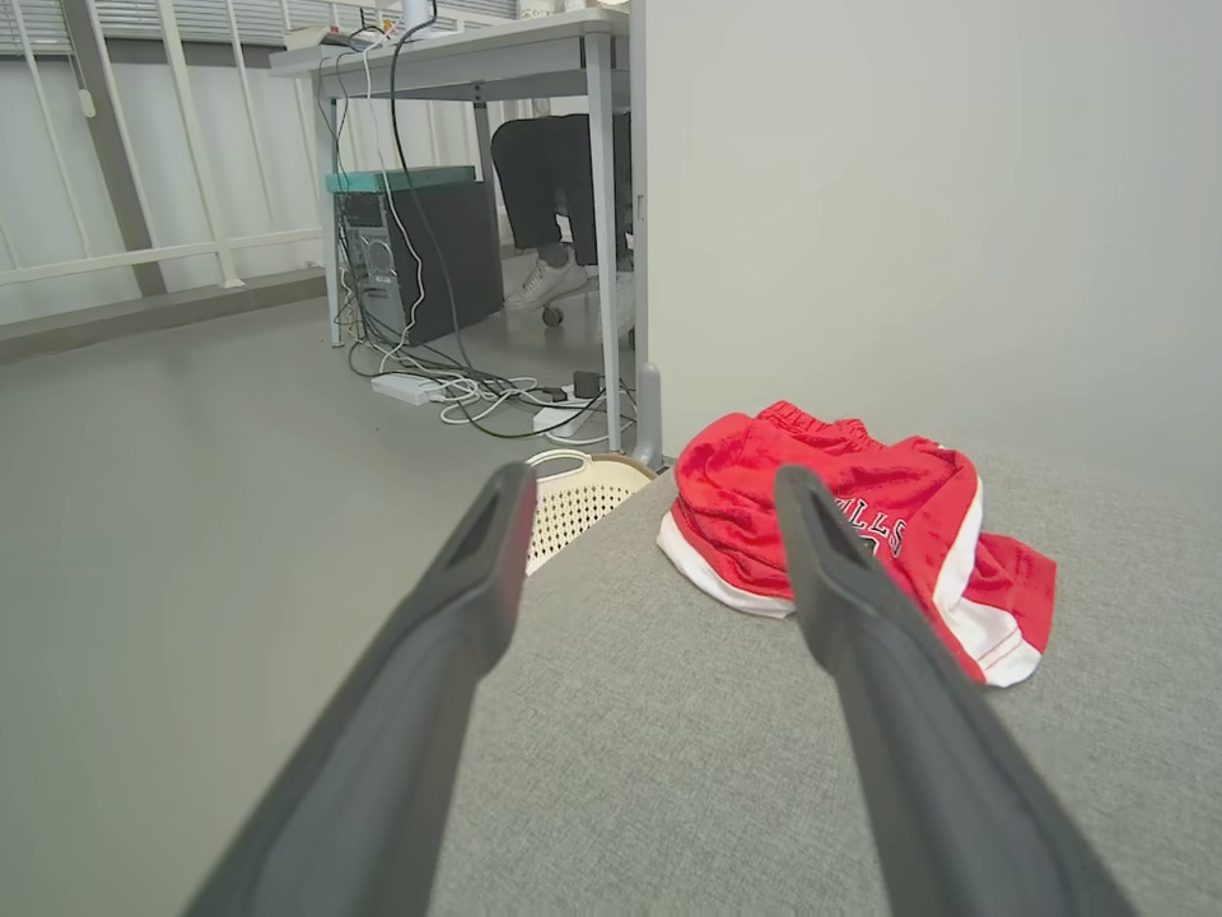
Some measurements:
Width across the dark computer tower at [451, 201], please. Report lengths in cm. roughly 46.7 centimetres
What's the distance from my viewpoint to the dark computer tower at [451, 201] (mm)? It's roughly 1840 millimetres from the lens.
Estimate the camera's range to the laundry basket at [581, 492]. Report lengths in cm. Depth: 94.9 centimetres.
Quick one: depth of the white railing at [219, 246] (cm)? Somewhere near 218.4 centimetres.
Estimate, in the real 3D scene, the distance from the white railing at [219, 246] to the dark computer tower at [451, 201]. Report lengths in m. Around 1.028 metres, point to point.
